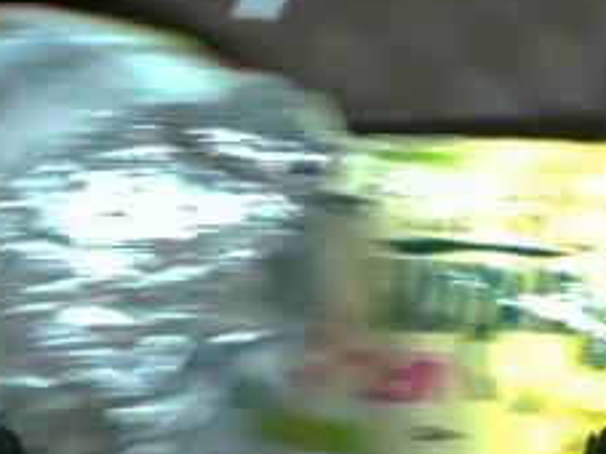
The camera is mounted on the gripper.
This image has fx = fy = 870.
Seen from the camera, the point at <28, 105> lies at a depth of 0.112 meters.
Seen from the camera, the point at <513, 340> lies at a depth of 0.127 meters.
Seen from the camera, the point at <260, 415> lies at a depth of 0.117 meters.
